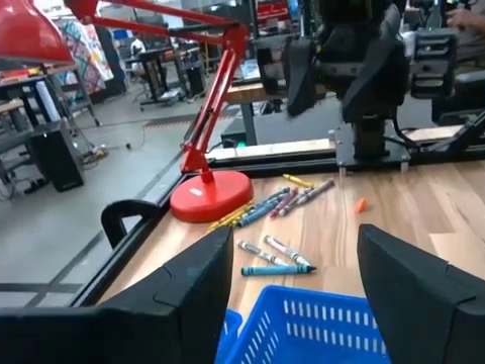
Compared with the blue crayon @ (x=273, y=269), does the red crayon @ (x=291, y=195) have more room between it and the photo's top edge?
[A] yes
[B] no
B
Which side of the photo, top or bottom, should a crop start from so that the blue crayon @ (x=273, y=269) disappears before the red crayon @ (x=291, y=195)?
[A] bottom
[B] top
A
